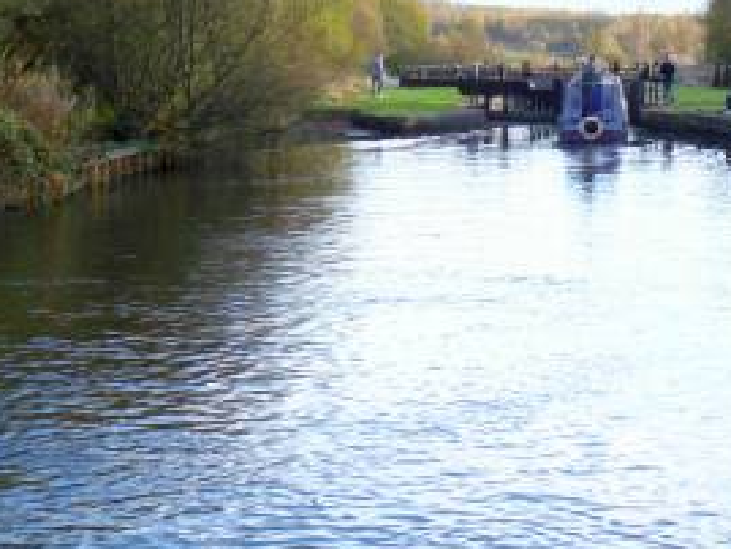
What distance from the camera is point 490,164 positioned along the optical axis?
146 ft

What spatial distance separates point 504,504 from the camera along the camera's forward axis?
11.1m

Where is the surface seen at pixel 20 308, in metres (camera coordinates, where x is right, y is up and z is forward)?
(-4.03, -0.39, 19.84)

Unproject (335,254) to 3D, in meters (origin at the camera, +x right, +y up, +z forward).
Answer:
(-0.43, 0.30, 24.37)

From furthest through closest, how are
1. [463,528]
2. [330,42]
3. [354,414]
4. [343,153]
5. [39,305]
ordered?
[330,42] → [343,153] → [39,305] → [354,414] → [463,528]

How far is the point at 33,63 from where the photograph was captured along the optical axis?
131 ft

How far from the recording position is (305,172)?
39.8 metres

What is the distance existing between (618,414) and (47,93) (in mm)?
22545

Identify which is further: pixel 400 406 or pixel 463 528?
pixel 400 406

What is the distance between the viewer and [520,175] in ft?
133

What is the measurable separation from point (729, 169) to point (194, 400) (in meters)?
29.2

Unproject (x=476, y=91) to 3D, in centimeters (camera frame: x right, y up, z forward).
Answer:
(503, 829, 7441)

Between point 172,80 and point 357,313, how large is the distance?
24.9 meters

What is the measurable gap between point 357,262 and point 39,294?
15.4ft

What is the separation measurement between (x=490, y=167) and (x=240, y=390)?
29.2 metres

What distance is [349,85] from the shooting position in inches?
2844

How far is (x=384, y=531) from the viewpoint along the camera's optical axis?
10589 millimetres

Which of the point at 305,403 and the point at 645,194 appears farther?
the point at 645,194

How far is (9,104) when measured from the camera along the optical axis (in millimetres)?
33383

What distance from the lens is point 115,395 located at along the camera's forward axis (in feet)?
48.7

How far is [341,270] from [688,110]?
40707 millimetres

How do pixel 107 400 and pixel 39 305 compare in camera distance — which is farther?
pixel 39 305

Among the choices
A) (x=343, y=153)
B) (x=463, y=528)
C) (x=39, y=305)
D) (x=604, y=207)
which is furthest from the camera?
(x=343, y=153)
